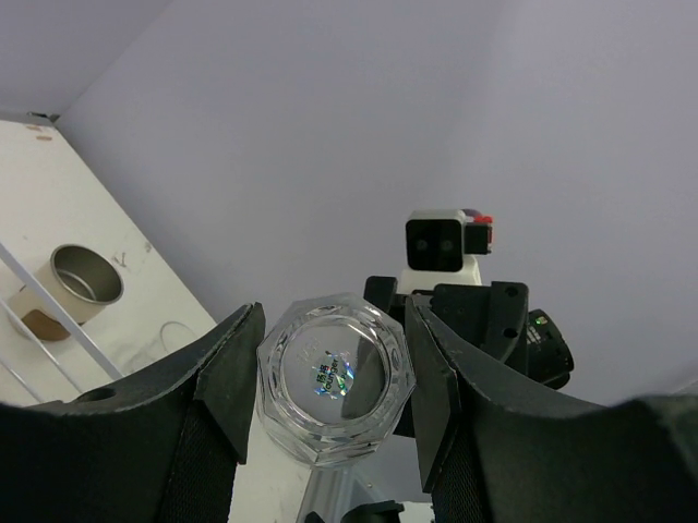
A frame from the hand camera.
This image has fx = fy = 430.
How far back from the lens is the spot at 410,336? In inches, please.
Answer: 5.2 inches
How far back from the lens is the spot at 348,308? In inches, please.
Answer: 5.2 inches
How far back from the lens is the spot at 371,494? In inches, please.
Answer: 31.4 inches
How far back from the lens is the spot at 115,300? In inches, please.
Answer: 17.7 inches
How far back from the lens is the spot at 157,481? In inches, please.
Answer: 2.8 inches
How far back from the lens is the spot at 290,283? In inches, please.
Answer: 29.8 inches
